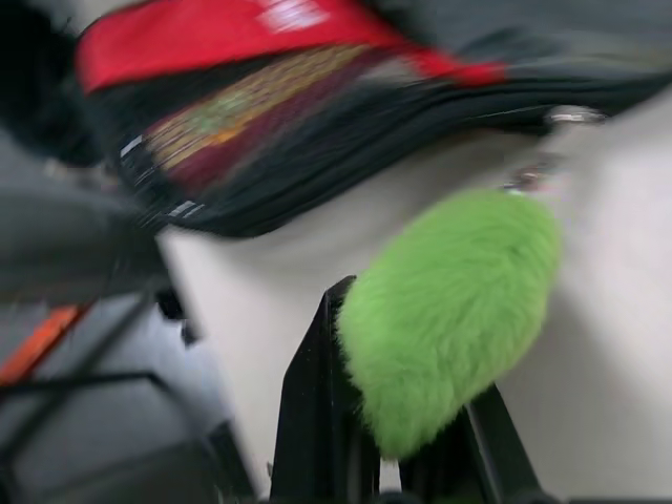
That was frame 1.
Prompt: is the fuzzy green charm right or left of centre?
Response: Right.

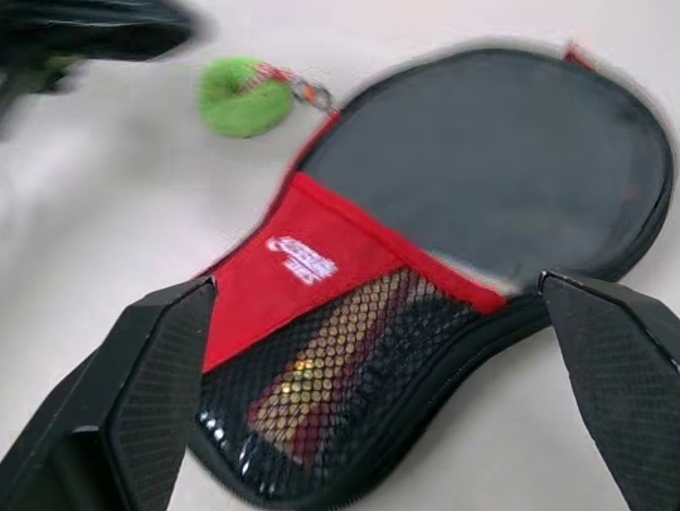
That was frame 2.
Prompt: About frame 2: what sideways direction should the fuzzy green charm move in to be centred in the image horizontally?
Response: Right.

